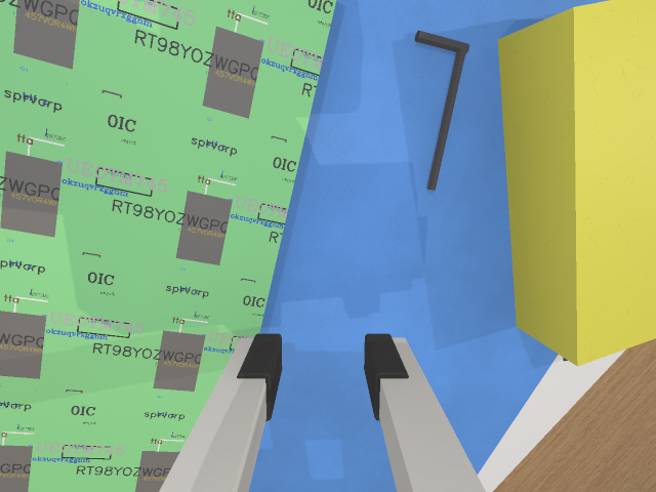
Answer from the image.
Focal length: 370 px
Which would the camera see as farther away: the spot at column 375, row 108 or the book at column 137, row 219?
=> The spot at column 375, row 108.
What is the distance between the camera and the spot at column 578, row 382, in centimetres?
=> About 21.1 cm.
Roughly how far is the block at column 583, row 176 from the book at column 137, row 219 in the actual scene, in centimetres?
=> About 15.7 cm.
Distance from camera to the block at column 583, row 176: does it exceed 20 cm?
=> No.
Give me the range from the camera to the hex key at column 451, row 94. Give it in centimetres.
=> About 14.9 cm.
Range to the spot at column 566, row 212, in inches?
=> About 5.5 in.
